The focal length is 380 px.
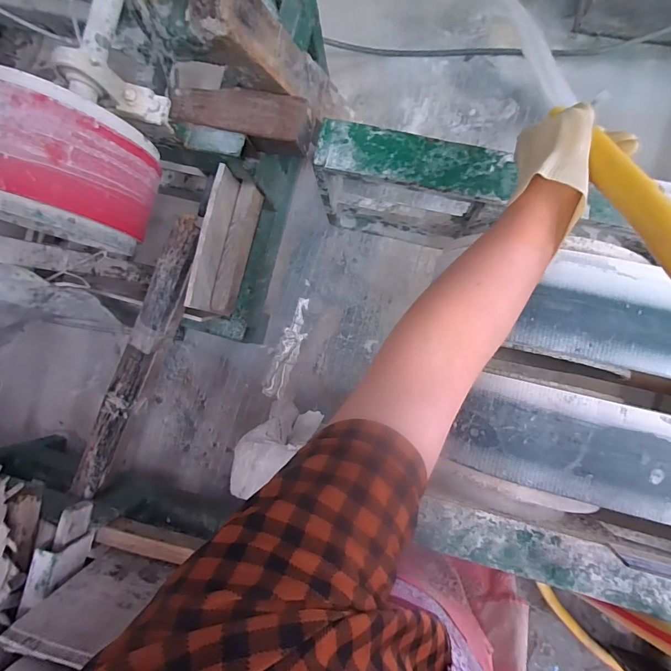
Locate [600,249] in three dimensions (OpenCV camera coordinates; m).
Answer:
(0.299, -0.097, 0.434)

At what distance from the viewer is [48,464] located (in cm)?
117.2

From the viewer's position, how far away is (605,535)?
471 millimetres

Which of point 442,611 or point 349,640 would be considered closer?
point 349,640

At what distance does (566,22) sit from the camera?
1.15m

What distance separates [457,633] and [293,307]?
0.98m

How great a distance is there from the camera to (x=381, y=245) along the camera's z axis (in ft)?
4.01

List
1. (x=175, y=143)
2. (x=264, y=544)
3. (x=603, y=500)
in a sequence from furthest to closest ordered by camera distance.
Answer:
(x=175, y=143) > (x=603, y=500) > (x=264, y=544)

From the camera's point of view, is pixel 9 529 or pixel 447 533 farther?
pixel 9 529

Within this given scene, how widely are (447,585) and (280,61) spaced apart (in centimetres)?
92.2

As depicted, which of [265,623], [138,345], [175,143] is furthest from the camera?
[138,345]

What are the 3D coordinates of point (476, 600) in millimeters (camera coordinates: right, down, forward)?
(233, 437, 635)

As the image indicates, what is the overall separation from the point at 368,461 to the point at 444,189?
1.271 feet

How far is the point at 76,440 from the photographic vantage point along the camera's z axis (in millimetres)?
1337

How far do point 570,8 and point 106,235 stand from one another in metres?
1.45

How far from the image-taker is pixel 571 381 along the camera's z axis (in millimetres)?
1083

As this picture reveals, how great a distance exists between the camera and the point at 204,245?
2.665 ft

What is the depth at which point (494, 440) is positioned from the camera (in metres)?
0.45

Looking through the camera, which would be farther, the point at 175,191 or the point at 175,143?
the point at 175,191

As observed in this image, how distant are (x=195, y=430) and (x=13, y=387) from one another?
70.4 centimetres

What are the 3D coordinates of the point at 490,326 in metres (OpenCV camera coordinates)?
(0.114, -0.006, 0.283)

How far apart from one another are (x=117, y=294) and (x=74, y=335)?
41.5 cm

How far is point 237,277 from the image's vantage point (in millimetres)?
938
